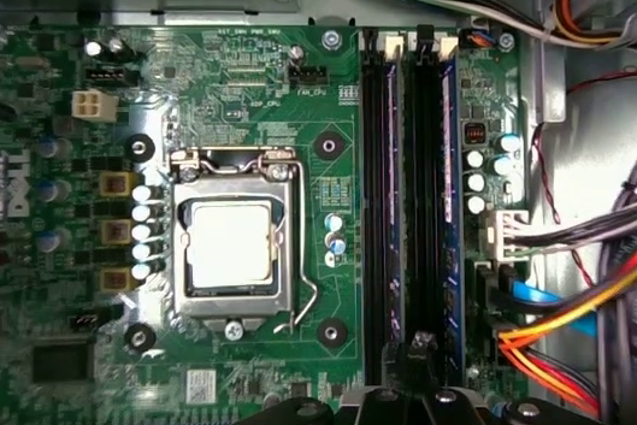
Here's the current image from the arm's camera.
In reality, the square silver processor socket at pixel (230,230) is 3.1 cm wide.
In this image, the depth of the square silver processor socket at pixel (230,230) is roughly 18.4 cm.
